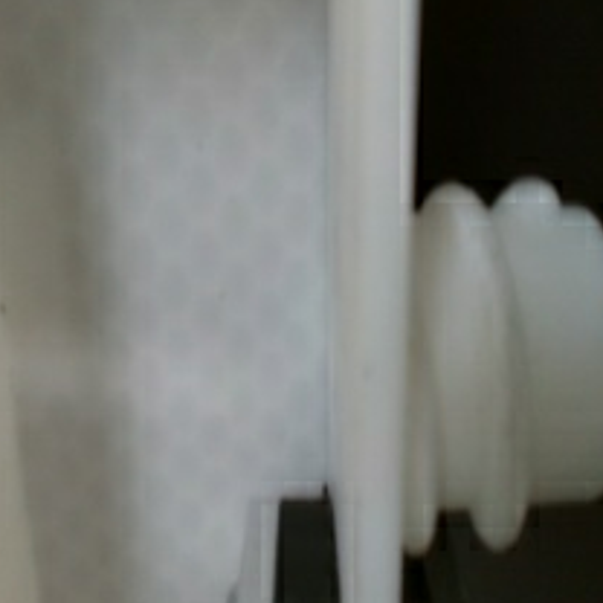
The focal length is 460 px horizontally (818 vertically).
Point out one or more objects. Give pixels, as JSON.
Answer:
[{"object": "ribbed white knob", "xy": [520, 349]}]

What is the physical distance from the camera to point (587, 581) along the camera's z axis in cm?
10.2

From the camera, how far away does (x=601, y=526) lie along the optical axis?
100 mm

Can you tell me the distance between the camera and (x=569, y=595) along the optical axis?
103mm

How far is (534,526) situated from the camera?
9.9cm

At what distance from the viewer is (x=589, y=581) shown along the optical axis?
0.335 feet
